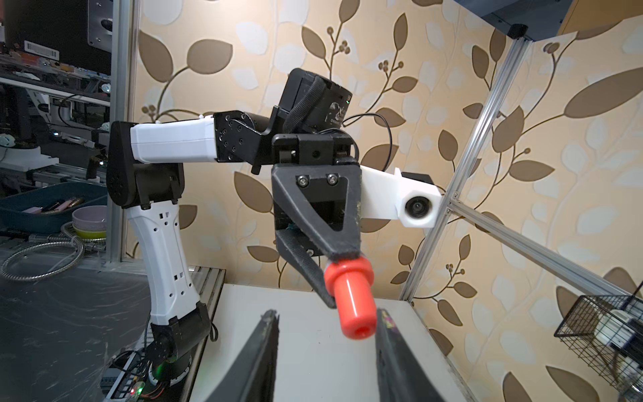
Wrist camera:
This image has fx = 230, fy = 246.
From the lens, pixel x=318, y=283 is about 14.5 centimetres away.
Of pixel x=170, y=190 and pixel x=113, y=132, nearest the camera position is pixel x=113, y=132.
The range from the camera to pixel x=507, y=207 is 65.9 centimetres.
